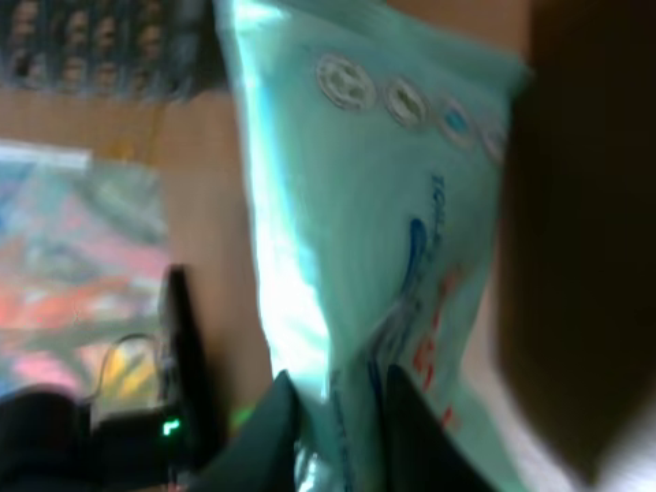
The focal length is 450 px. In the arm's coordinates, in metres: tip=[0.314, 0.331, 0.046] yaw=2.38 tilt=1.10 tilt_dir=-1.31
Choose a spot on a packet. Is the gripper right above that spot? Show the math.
Packet: at (375, 94)
Spot straight below the gripper: (521, 373)
Gap right in the picture: about 0.004 m
Gap up in the picture: about 0.069 m
Picture right, in the arm's axes = (cos(yaw), sin(yaw)) = (cos(2.38), sin(2.38)) = (-0.724, 0.690)
Picture up, in the arm's axes = (-sin(yaw), cos(yaw)) = (-0.690, -0.724)
Move = gap right * picture right + gap up * picture up = 0.004 * (-0.724, 0.690) + 0.069 * (-0.690, -0.724) = (-0.051, -0.047) m
Goal = tip + move = (0.314, 0.331) + (-0.051, -0.047) = (0.263, 0.284) m
Distance to move = sqrt((-0.051)^2 + (-0.047)^2) = 0.069 m
Lined up (within 0.02 m)? 0.069 >= 0.02, so no
